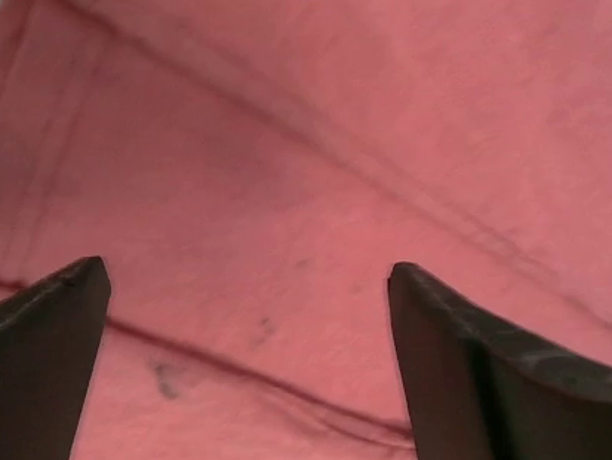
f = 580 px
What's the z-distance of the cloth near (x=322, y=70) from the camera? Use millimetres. 175
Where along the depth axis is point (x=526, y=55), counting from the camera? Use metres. 0.192
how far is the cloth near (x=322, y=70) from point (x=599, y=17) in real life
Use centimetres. 9.5
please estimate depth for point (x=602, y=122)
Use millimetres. 209
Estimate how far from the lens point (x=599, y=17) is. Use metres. 0.193
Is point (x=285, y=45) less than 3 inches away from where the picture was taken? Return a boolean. false
